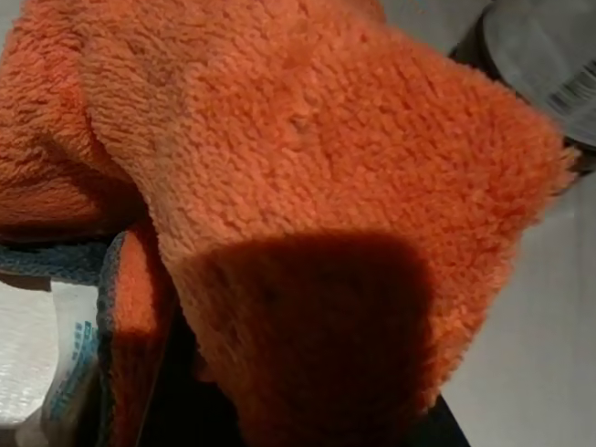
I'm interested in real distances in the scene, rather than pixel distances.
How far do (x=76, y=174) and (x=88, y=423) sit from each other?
74mm

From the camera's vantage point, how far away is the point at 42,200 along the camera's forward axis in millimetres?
115

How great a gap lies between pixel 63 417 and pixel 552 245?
18.1 cm

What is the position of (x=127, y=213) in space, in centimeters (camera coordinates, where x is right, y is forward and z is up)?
(-3.6, 12.0, 0.2)

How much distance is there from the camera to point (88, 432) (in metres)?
0.146

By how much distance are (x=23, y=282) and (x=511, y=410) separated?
0.155m

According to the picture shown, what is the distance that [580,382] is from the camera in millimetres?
209

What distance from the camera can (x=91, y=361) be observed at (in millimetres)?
150

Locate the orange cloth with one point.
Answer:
(270, 171)

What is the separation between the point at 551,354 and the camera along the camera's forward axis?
21.0 centimetres

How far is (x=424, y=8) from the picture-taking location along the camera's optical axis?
260 millimetres

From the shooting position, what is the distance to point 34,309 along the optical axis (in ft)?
0.515

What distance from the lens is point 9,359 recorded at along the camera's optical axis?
15.0 centimetres

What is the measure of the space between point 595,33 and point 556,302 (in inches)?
3.94

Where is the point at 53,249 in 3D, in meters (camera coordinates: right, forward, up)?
(-0.060, 0.139, -0.006)
